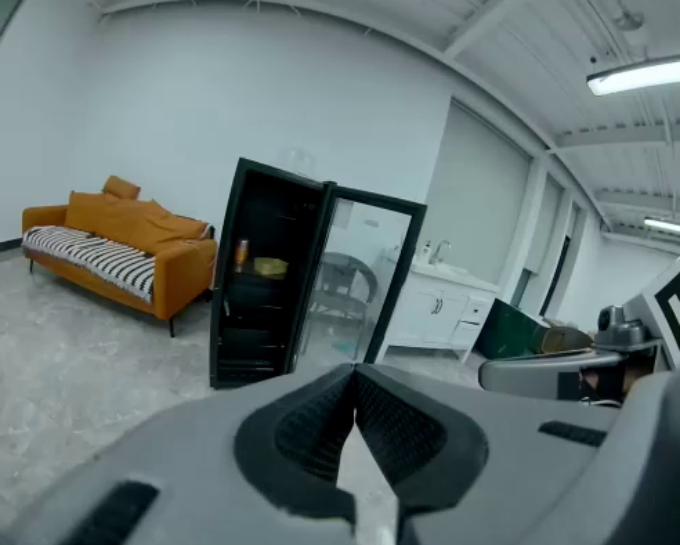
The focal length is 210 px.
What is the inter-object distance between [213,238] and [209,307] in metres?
0.546

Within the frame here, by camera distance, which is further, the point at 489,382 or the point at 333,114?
the point at 333,114

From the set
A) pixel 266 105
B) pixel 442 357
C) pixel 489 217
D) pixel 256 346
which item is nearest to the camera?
pixel 256 346

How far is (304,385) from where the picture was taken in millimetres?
83

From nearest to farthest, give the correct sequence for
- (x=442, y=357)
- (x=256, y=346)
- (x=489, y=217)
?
(x=256, y=346) → (x=442, y=357) → (x=489, y=217)

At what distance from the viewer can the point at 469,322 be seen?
1574 mm

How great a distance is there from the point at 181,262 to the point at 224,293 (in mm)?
550

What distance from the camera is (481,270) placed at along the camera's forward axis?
2192 mm

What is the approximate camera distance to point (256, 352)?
1049mm

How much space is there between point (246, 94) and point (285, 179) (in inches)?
47.55

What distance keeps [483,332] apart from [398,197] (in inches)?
66.74

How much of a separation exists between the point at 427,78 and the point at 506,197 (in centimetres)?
165.2

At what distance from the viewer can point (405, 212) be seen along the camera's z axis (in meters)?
0.660

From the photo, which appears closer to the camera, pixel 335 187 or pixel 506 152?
pixel 335 187

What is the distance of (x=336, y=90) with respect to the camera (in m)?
1.305

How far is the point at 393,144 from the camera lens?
4.948ft

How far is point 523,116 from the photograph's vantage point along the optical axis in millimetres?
1483

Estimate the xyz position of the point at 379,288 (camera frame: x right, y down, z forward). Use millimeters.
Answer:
(141, 58, 740)

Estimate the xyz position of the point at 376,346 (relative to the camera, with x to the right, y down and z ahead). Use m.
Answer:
(0.131, 0.271, 0.731)

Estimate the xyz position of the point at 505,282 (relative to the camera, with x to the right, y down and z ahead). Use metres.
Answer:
(2.111, 0.150, 2.233)

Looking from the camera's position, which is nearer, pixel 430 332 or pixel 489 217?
pixel 430 332

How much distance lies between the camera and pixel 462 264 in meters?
2.090

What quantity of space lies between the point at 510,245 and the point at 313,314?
2.737 meters
